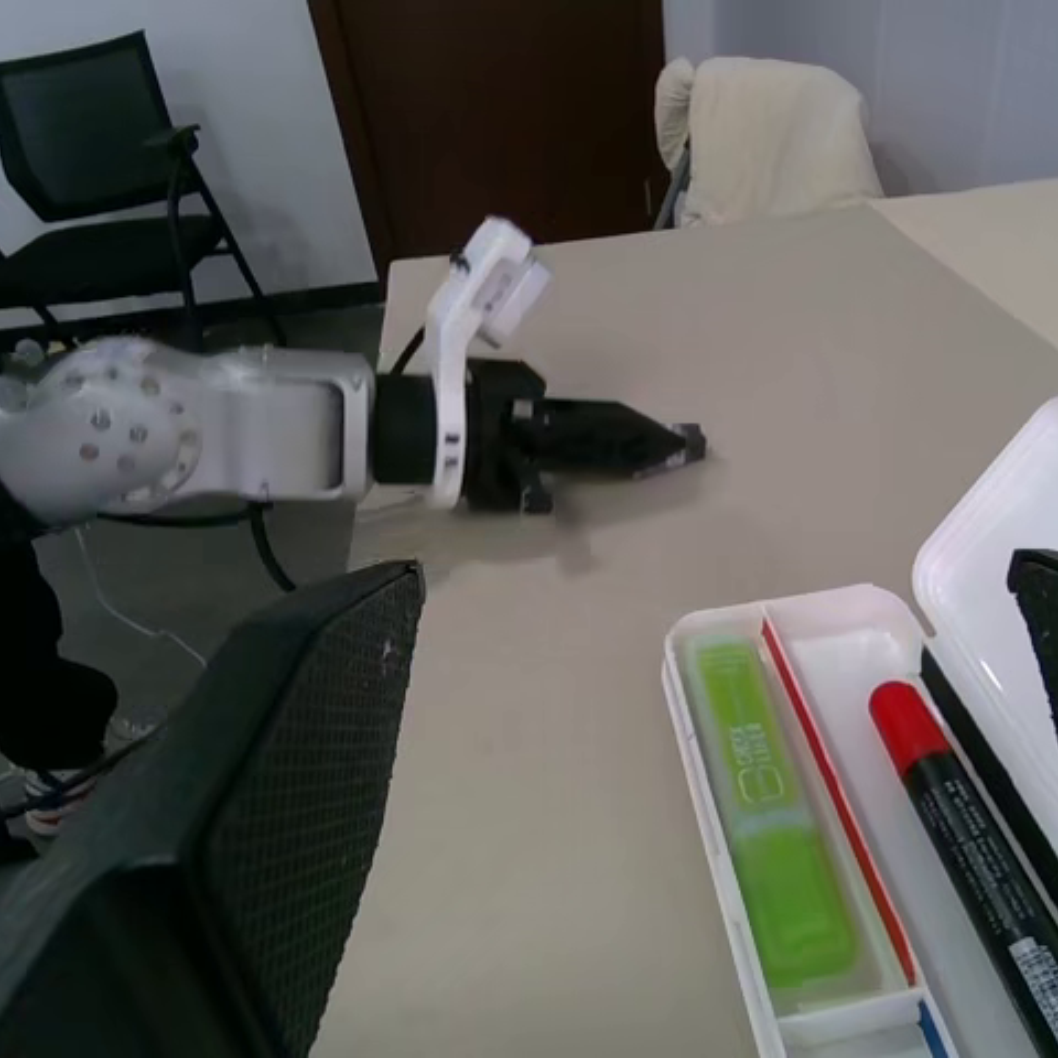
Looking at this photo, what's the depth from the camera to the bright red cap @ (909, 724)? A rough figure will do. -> 10 inches
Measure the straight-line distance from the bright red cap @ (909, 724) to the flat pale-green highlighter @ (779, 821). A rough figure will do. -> 2 inches
